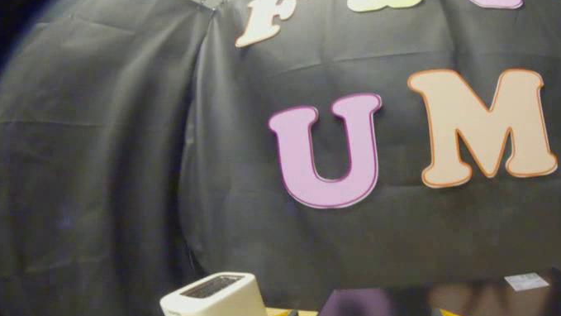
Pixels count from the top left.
**Question:** Give me the range from the camera to the white pop-up toaster located at (x=212, y=304). (in cm)
**Answer:** 38cm.

**Question:** More than 20cm between the camera and the point at (x=516, y=232)?
**Answer:** Yes.

**Question:** What's the range from the camera to the point at (x=244, y=50)? (in cm)
**Answer:** 89cm.

**Question:** Please give distance of the point at (x=453, y=25) from the white pop-up toaster located at (x=212, y=304). (in cm)
**Answer:** 93cm.

**Question:** I need to know which of the point at (x=255, y=260) and the point at (x=417, y=129) is farther from the camera.
**Answer:** The point at (x=255, y=260).

**Question:** Of the point at (x=197, y=108) and the point at (x=387, y=21), which sits deeper in the scene?
**Answer:** The point at (x=197, y=108).

